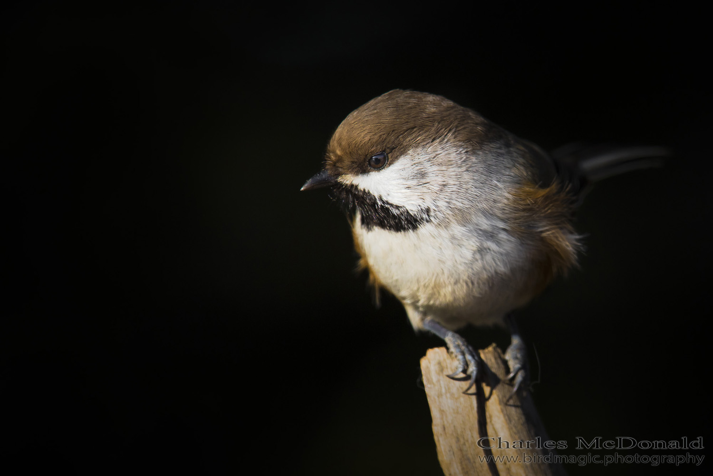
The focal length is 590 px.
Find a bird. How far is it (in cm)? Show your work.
Position in the image: (461, 212)
Edges: (330, 143), (567, 269)
Apparent size = sqrt((567 - 330)^2 + (269 - 143)^2) = 268 px
True size: about 6.8 cm
Distance from the camera = focal length * true size / apparent size = 590 * 6.8 / 268 = 15.0 cm
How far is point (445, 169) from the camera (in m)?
0.146
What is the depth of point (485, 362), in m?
0.159
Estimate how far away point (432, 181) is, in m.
0.145
